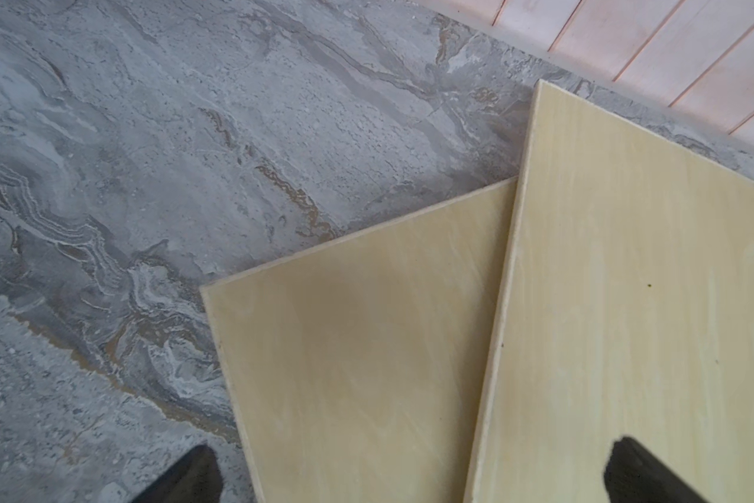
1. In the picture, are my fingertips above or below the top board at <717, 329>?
below
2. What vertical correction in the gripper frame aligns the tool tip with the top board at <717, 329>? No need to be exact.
down by 6 centimeters
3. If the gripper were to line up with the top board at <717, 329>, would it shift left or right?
right
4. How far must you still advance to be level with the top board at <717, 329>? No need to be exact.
approximately 11 centimeters
